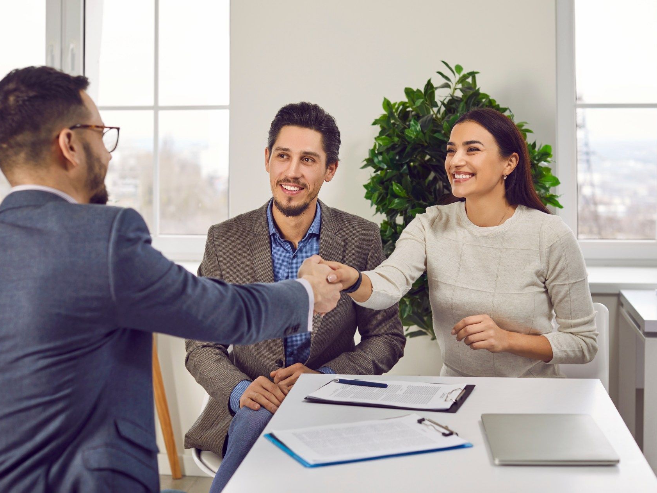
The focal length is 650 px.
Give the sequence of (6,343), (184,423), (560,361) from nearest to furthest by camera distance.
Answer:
(6,343)
(560,361)
(184,423)

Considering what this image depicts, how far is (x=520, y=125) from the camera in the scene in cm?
264

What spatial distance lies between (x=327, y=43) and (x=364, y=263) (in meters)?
1.40

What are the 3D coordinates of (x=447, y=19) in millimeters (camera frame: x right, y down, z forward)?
(556, -1055, 3002)

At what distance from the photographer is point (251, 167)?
315 centimetres

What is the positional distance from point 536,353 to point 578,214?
151cm

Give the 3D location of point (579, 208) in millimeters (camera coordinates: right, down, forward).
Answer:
(1243, -191, 3193)

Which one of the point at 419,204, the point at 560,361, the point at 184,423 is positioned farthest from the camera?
the point at 184,423

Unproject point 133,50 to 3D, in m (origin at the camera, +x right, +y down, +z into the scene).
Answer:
(-1.02, -1.03, 3.39)

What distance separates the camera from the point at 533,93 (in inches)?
116

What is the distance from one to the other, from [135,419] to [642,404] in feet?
8.29

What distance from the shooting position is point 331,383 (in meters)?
1.60

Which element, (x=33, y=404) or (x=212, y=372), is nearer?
(x=33, y=404)

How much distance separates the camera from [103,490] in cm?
103

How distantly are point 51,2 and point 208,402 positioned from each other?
95.3 inches

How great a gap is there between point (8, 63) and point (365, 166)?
6.77 feet

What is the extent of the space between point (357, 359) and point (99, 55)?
7.68 feet

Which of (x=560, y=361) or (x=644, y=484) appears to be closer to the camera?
(x=644, y=484)

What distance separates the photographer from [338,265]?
6.11 ft

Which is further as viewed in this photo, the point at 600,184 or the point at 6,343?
the point at 600,184

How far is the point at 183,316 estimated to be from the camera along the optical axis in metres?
1.15

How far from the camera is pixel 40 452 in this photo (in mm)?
1015

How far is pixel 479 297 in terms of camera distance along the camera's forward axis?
200 cm
